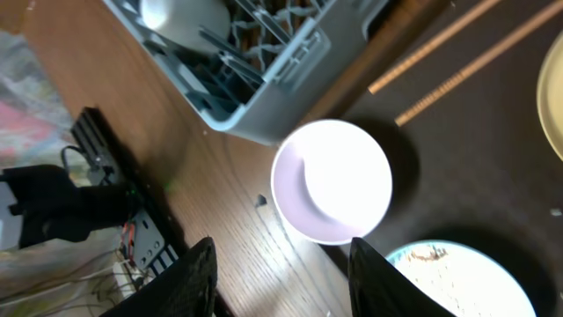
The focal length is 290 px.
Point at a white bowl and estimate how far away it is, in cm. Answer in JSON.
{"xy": [332, 180], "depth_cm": 32.2}
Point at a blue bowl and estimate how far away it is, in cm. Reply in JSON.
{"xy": [458, 277], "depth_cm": 25.7}
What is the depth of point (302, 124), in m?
0.341
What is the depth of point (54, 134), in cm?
88.5
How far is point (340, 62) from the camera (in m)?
0.304
